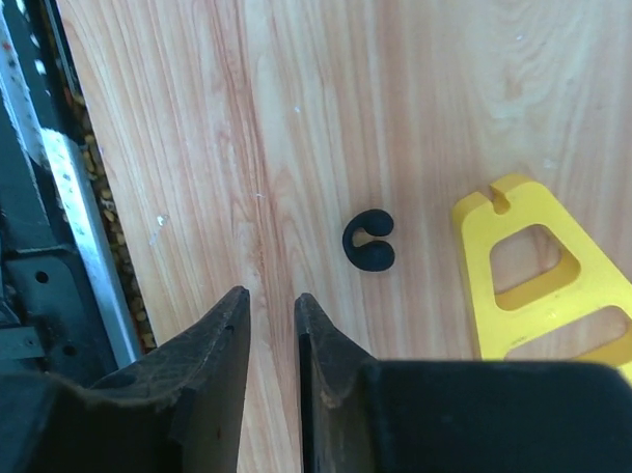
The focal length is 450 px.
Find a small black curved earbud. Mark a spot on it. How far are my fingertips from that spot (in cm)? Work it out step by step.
Where the fingertips would meet: pixel (270, 300), depth: about 14.9 cm
Small black curved earbud: pixel (374, 256), depth: about 19.1 cm
Forward = object depth - fingertip depth = 19.1 - 14.9 = 4.2 cm
Right of the fingertips: about 4.3 cm
Down from the fingertips: about -1.4 cm
Distance = sqrt(forward^2 + right^2 + down^2) = sqrt(4.2^2 + 4.3^2 + (-1.4)^2) = 6.2 cm
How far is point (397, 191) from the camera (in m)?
0.192
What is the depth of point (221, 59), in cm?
17.4
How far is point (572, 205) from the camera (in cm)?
19.1
